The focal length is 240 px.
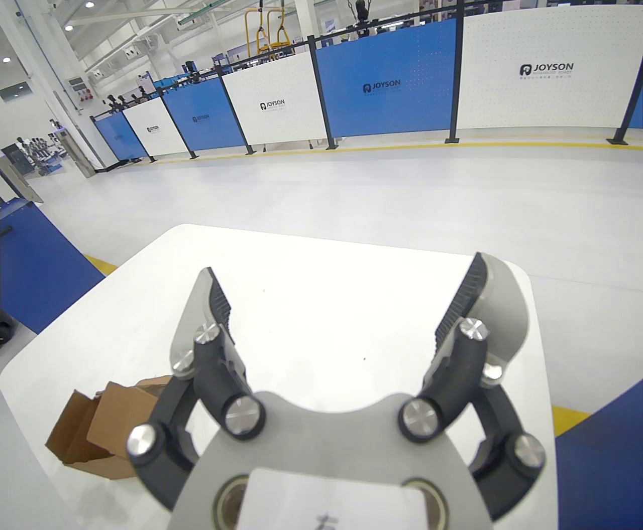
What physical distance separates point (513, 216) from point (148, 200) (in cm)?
425.2

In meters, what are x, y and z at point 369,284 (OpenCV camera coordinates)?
(0.082, 0.062, 0.466)

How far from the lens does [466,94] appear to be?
2275 mm

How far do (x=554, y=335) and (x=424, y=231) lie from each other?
90.1 cm

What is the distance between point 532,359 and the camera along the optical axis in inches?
12.19

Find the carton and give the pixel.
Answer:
[100, 425]

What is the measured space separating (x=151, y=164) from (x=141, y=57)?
210.9cm

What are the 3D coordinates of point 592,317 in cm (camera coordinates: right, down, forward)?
(116.5, 29.2, 99.9)

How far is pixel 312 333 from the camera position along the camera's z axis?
0.405 metres

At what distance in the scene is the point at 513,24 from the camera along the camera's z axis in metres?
1.777

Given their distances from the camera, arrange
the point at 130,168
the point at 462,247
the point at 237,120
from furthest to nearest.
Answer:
the point at 130,168 → the point at 237,120 → the point at 462,247

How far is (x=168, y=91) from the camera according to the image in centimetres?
396.5

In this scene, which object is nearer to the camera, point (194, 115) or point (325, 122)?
point (325, 122)

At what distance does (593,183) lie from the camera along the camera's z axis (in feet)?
5.422

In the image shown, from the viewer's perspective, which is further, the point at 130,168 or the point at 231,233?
the point at 130,168

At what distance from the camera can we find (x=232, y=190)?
2.979m

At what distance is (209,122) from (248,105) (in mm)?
969

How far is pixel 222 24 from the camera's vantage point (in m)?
3.842
